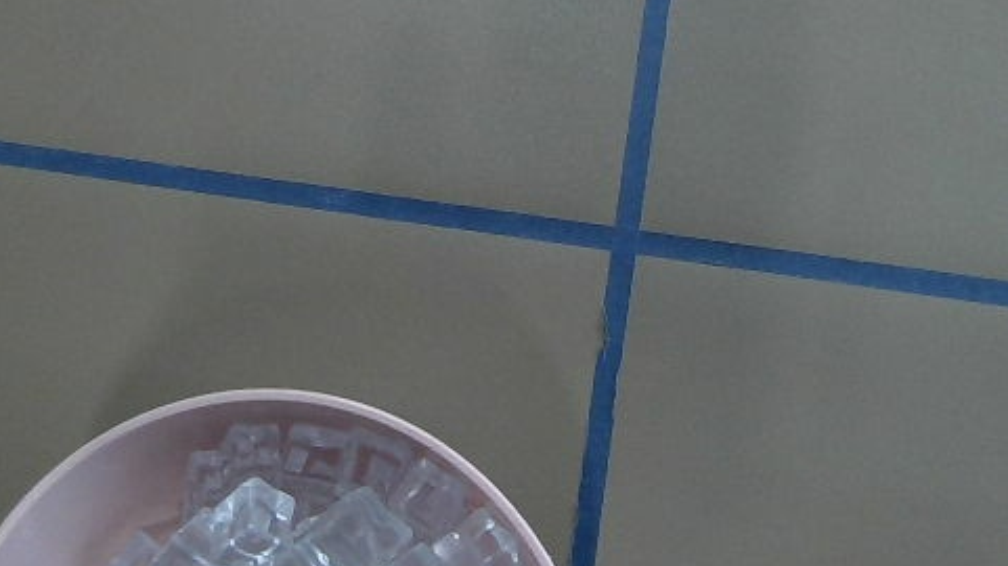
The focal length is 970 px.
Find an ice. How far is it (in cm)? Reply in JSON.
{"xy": [430, 495], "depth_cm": 32.9}
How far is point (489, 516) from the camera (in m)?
0.32
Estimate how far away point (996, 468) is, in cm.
37.6
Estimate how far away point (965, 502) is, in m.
0.38
